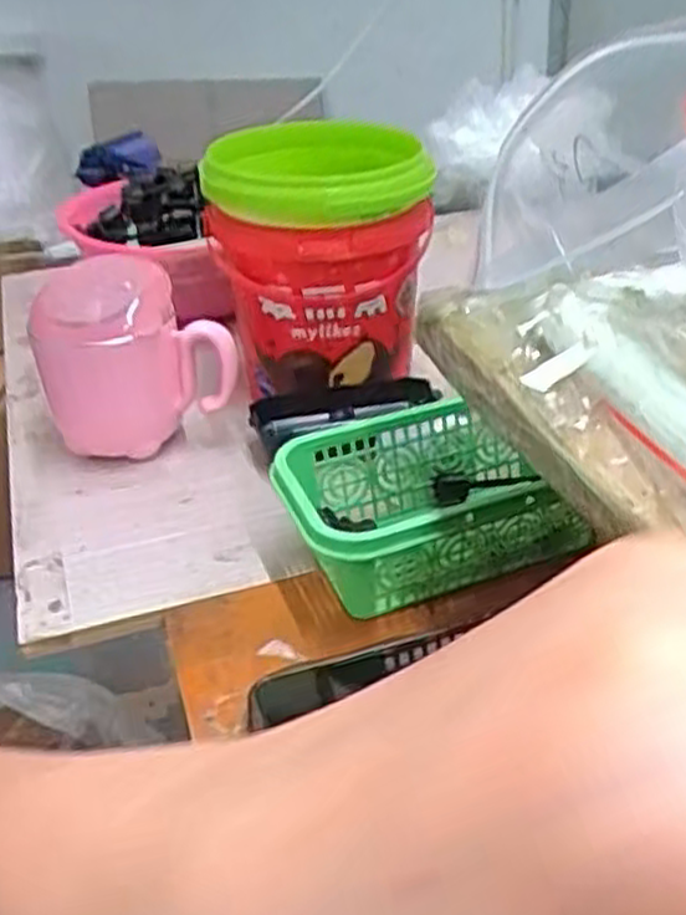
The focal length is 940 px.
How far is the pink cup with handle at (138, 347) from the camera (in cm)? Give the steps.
Endpoints: (33, 357), (238, 357)
True size ≈ 11.9 cm
Apparent size = 238 − 33 = 205 px
Depth = focal length × true size ÷ apparent size = 940 × 11.9 ÷ 205 = 54.6 cm
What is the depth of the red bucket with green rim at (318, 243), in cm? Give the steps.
Endpoints: (318, 120), (318, 389)
True size ≈ 16.7 cm
Apparent size = 389 − 120 = 269 px
Depth = focal length × true size ÷ apparent size = 940 × 16.7 ÷ 269 = 58.4 cm
